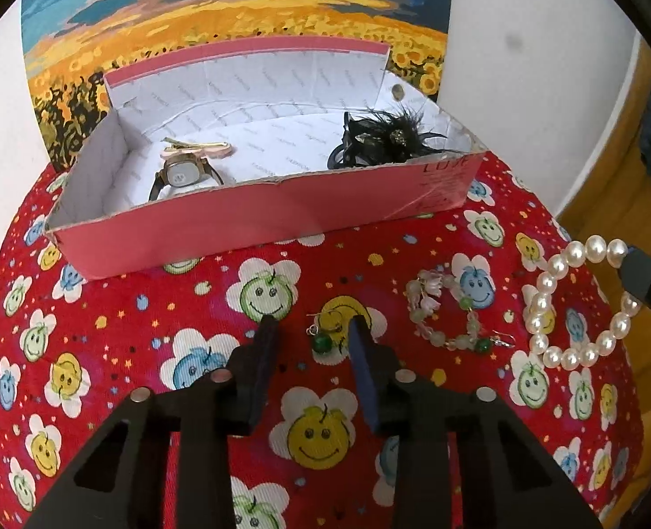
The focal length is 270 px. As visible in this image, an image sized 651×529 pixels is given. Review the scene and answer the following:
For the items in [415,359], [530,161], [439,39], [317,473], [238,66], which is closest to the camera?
[317,473]

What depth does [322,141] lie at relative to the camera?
0.222 m

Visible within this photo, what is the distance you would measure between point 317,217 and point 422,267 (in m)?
0.068

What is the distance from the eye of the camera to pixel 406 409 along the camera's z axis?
6.9 centimetres

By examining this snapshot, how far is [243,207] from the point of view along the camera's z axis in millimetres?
121

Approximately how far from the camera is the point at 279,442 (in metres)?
0.096

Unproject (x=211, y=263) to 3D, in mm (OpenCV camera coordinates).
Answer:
(-63, 0, 143)

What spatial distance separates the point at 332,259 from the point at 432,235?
0.070m

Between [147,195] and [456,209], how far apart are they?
9.23 inches

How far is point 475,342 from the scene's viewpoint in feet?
0.426

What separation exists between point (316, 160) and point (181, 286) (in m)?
0.137

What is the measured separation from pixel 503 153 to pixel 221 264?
2.052 ft

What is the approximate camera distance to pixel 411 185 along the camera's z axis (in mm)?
147

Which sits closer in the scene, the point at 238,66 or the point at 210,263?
the point at 210,263

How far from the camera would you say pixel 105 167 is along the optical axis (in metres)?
0.163

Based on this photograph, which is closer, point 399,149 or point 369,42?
point 399,149

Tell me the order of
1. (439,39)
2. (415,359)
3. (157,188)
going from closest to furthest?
(415,359) → (157,188) → (439,39)

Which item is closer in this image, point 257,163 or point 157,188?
point 157,188

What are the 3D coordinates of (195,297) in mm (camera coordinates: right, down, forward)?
(-67, 18, 130)

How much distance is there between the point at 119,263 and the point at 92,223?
35 mm

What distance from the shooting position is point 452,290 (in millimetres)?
148

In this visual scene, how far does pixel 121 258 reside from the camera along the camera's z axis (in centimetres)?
12.0

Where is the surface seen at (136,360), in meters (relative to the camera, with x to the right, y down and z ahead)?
(-0.094, 0.049, 0.106)
